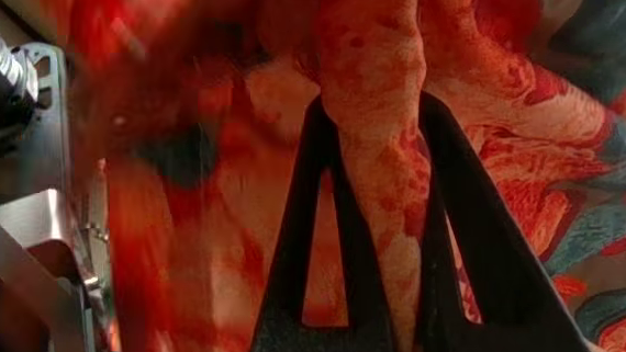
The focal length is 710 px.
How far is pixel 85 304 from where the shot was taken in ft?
1.82

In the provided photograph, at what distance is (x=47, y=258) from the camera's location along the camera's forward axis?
564mm

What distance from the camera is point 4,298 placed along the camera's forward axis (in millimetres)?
436

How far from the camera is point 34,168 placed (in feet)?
2.07

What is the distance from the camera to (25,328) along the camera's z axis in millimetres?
458

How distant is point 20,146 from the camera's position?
0.66 meters
